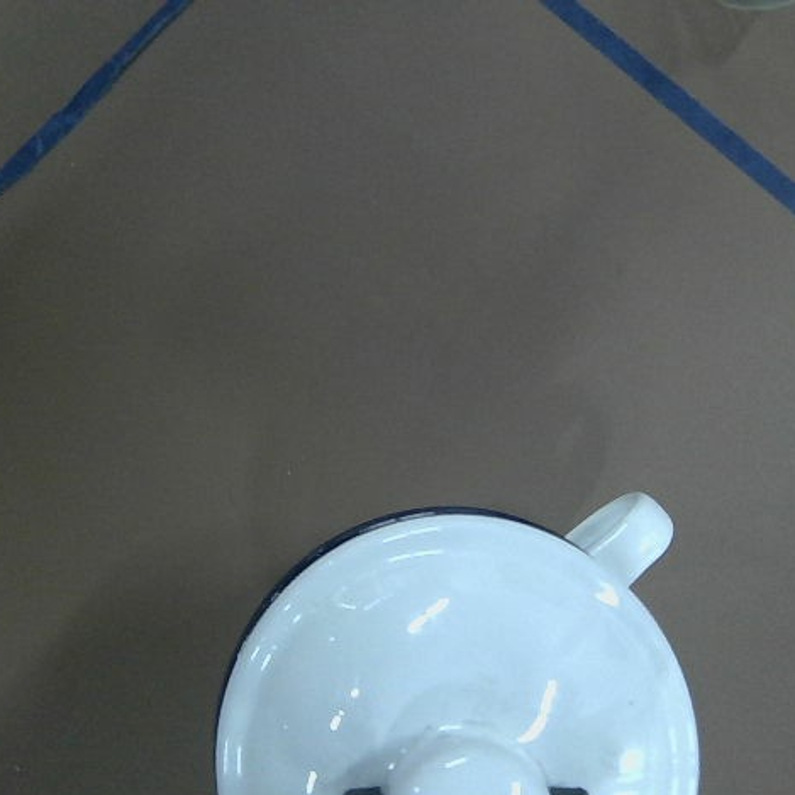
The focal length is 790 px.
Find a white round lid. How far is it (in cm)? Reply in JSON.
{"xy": [419, 668], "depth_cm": 17.1}
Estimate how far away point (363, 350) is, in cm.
29.4
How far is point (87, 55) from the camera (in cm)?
31.0
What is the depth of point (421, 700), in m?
0.169
